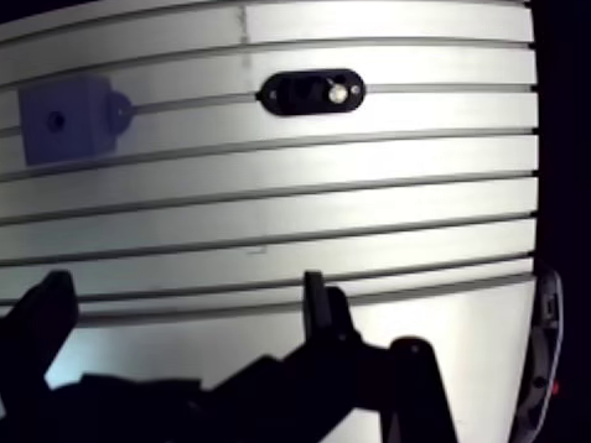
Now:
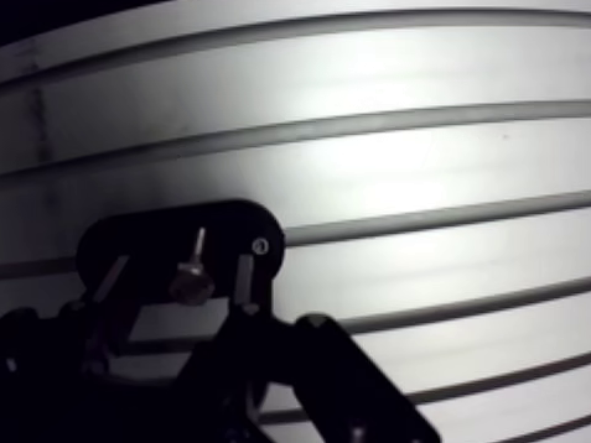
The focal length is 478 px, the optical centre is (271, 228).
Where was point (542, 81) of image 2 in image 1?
[485, 29]
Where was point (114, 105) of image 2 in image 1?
[287, 20]
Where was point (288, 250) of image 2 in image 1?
[366, 94]
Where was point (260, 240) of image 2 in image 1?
[355, 87]
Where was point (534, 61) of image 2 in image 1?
[482, 20]
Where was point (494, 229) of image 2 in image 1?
[461, 96]
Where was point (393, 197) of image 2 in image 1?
[414, 75]
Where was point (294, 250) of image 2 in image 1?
[369, 95]
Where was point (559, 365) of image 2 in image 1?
[499, 177]
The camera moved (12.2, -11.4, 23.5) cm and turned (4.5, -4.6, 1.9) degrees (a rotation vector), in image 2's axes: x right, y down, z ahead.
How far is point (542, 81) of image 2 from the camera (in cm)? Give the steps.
Match in image 1: (485, 29)
Lens distortion: too large to triangulate
Depth ≈ 20.9 cm
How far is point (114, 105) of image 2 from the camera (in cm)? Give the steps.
Match in image 1: (287, 20)
Lens distortion: too large to triangulate
Depth ≈ 21.9 cm
